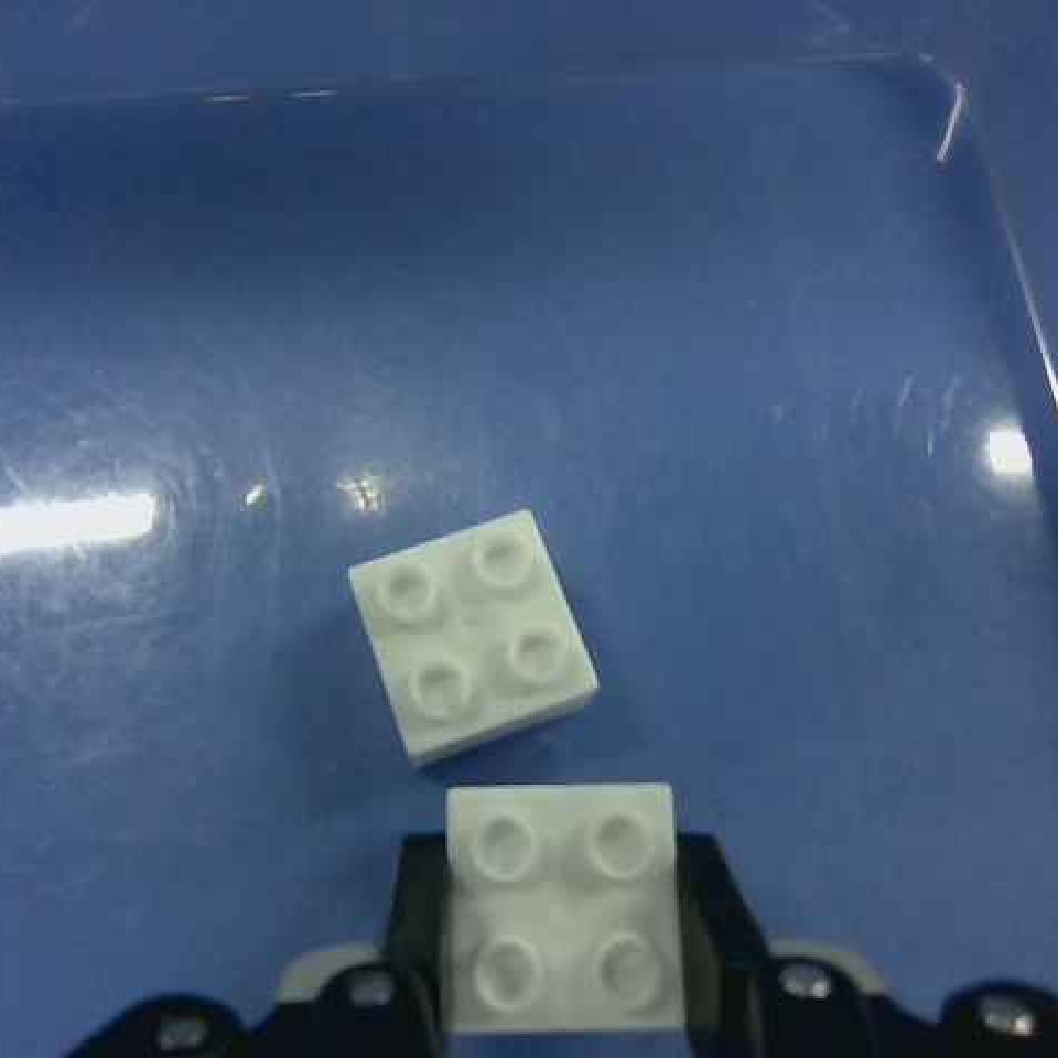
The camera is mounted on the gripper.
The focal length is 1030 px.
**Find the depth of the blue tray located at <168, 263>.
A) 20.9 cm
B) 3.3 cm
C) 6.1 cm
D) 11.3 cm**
A

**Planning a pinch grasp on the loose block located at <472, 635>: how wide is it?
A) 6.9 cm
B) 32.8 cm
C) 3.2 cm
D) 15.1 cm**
C

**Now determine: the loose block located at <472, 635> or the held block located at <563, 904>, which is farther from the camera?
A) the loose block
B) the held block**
A

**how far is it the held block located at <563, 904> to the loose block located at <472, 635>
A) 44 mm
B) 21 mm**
A

